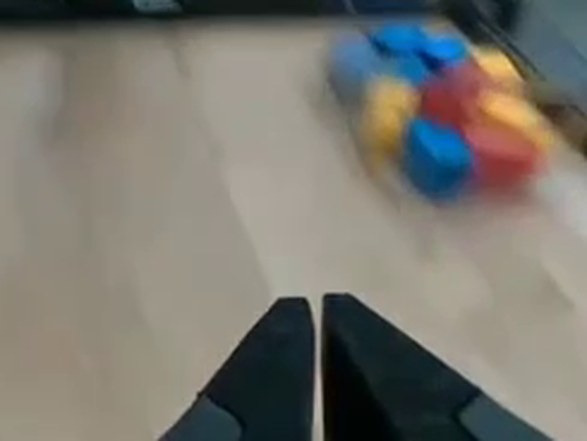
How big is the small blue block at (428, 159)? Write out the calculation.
Actual span ≈ 5.3 cm
Edges: (402, 151), (473, 174)
Span in pixels = √((473 - 402)² + (174 - 151)²) = 75 px
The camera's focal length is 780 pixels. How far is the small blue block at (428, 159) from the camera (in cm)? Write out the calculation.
Distance = focal length × actual span / span in pixels = 780 × 5.3 / 75 = 55.1 cm
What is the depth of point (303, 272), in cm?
48.5
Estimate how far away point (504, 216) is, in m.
0.55
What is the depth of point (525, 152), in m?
0.56
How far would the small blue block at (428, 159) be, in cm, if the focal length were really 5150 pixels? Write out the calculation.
Distance = focal length × actual span / span in pixels = 5150 × 5.3 / 75 = 363.9 cm
